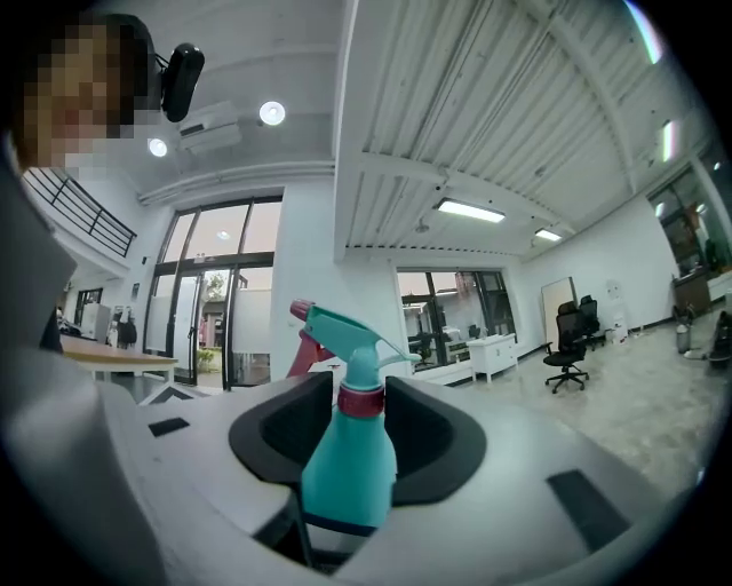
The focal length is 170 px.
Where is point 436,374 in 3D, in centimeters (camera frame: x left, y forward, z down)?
(-129.3, 269.5, 148.4)

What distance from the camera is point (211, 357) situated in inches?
101.23

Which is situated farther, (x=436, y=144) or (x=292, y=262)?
(x=292, y=262)

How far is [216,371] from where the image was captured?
8.298 feet

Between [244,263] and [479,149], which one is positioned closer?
[479,149]

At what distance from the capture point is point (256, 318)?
2.88 m

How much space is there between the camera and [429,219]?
2537mm

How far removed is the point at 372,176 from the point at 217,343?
380.2cm

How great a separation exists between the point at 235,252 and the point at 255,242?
488 millimetres

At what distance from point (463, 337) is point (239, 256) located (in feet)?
16.37

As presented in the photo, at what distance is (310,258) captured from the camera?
3.02 metres

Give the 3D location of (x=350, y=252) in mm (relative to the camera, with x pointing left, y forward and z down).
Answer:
(216, 3194, -701)

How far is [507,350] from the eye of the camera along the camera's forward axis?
101.35 inches

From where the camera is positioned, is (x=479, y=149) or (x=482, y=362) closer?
(x=479, y=149)

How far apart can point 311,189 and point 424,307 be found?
345.1cm

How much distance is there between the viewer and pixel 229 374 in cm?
253.4

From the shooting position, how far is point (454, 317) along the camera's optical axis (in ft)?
11.44
